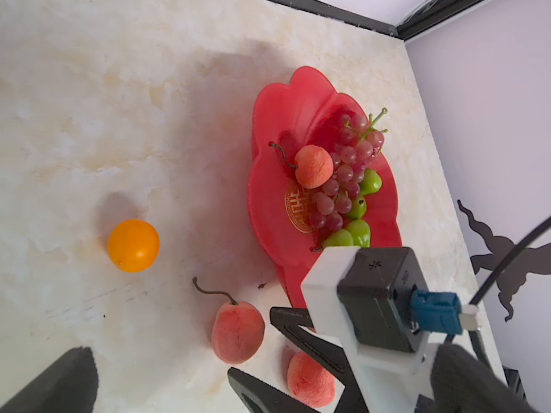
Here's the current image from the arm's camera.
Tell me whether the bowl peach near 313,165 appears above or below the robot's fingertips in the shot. above
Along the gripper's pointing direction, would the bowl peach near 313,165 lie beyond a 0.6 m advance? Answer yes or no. no
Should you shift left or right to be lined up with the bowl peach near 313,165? right
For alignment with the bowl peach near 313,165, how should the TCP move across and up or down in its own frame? right: 0.059 m, down: 0.082 m
